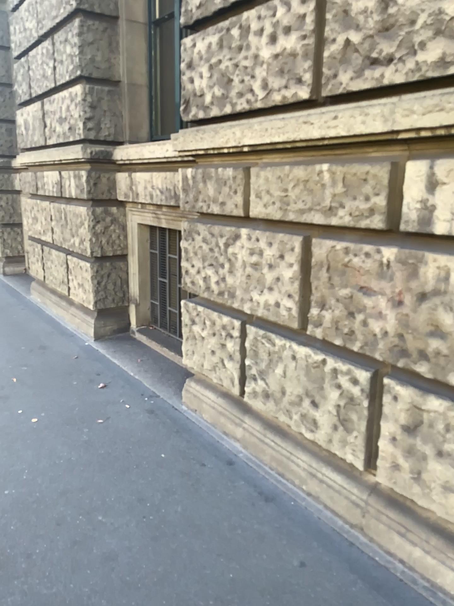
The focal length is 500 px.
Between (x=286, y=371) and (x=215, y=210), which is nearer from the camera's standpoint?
(x=286, y=371)

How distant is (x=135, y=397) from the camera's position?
3.51 metres

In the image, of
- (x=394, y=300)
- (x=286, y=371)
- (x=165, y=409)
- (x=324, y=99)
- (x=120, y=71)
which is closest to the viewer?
(x=394, y=300)

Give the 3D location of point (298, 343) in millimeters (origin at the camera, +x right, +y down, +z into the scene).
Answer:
(341, 223, 2371)

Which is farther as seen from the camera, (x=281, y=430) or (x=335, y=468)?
(x=281, y=430)

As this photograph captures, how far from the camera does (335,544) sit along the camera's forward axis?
6.91 ft

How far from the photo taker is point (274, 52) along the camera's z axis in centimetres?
226

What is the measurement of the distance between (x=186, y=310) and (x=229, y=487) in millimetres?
1122

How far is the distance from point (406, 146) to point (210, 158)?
4.31ft

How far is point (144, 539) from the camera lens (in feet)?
7.00

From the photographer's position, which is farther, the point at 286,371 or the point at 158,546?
the point at 286,371

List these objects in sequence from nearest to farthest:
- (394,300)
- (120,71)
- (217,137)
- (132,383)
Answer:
1. (394,300)
2. (217,137)
3. (132,383)
4. (120,71)

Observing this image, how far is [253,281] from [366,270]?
29.9 inches

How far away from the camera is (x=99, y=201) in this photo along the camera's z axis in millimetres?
4512

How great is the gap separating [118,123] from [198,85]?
1.89 metres

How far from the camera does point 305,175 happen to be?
2.21m

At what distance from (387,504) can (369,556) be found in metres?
0.23

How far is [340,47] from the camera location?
1.96 metres

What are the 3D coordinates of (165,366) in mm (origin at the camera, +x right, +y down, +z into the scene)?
(-486, 567, 4012)

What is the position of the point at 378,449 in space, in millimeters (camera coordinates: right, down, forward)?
(616, 620, 2020)

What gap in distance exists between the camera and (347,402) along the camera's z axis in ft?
7.05

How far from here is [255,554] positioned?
2.06 meters

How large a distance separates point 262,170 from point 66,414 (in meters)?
2.02
